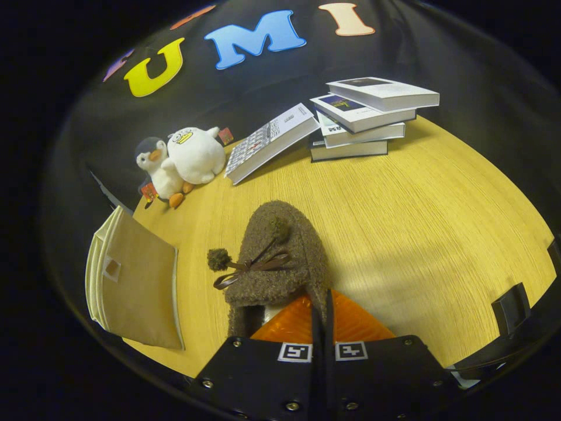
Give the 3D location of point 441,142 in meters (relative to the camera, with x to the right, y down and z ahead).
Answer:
(0.361, -0.193, 0.303)

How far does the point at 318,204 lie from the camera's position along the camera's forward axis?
32.1cm

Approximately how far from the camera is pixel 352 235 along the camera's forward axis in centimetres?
26.1

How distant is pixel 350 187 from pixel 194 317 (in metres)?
0.39

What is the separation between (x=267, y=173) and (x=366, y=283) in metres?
0.33

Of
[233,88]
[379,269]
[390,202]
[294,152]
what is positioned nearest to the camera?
[379,269]

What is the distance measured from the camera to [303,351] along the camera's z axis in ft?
0.21

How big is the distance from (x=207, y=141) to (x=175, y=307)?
18.56 inches

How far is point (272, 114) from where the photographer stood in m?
0.70

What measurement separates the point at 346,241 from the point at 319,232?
45mm

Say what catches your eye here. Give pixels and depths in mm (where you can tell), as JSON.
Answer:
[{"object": "brown fuzzy shoe", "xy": [279, 256]}, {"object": "beige storage box", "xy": [138, 286]}, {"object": "wooden table", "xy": [422, 234], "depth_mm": 213}]

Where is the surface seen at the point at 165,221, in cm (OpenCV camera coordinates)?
(-35.4, 3.2, 50.4)

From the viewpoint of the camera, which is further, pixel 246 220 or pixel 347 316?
pixel 246 220

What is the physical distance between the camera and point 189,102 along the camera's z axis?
0.61 m

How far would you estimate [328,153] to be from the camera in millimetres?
376

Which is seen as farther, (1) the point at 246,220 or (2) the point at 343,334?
(1) the point at 246,220

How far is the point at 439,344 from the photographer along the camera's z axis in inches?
4.29

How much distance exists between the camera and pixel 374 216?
0.869ft
